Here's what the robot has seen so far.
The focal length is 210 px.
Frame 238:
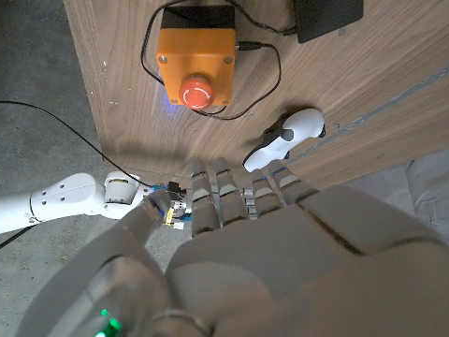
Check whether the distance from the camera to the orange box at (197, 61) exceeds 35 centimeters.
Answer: No
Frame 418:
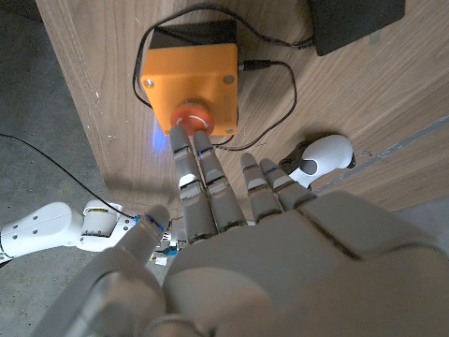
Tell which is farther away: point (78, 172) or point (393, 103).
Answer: Point (78, 172)
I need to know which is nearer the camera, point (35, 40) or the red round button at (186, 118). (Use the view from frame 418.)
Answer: The red round button at (186, 118)
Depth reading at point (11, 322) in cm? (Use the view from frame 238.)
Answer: Roughly 59.0 centimeters
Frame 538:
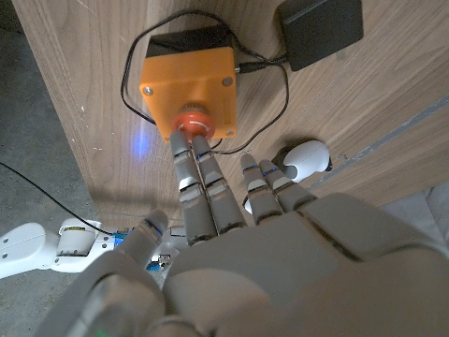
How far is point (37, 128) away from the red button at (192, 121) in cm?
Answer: Roughly 103.2 centimeters
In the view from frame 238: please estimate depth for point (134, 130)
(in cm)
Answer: Roughly 44.5 centimeters
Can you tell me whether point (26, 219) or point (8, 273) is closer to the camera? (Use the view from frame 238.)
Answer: Point (26, 219)
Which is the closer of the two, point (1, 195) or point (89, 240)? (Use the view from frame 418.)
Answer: Point (89, 240)
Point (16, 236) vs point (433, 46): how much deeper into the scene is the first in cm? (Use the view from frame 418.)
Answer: Roughly 12.0 centimeters
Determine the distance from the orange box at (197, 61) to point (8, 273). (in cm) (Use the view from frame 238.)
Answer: Roughly 89.7 centimeters
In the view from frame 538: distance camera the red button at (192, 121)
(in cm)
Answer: Roughly 15.0 centimeters
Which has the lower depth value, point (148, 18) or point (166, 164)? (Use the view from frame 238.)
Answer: Point (148, 18)
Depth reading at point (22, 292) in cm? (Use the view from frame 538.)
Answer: Roughly 60.4 centimeters
